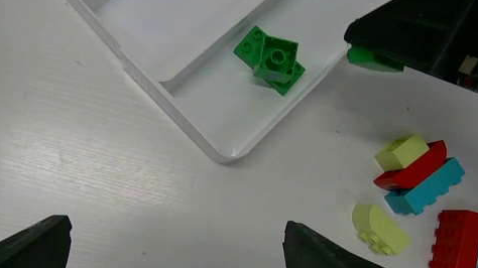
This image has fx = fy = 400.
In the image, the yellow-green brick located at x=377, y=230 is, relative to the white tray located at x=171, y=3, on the right.
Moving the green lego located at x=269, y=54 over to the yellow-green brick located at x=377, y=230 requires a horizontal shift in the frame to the right.
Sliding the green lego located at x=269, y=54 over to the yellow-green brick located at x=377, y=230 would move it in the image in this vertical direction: down.
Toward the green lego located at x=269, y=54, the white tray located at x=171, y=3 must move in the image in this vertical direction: down.
